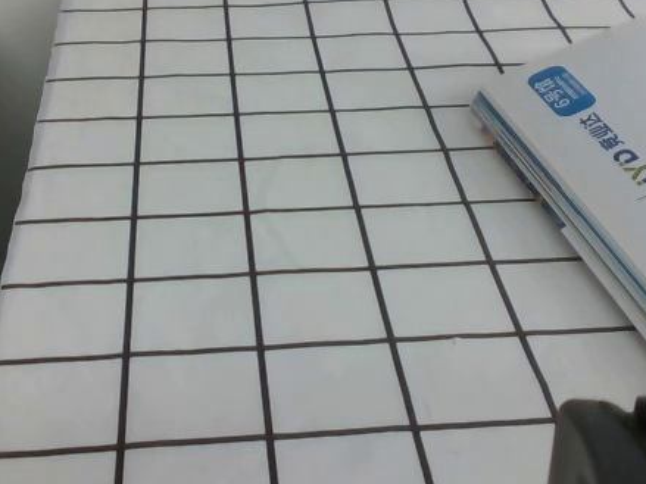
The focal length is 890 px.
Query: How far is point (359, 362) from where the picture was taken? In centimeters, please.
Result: 32.8
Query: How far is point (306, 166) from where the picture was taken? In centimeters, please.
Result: 42.3
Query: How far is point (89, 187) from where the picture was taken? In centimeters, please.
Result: 40.3
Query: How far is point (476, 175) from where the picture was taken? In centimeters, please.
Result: 42.4
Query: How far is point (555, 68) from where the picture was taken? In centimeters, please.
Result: 44.4
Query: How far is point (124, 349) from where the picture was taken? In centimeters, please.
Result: 32.6
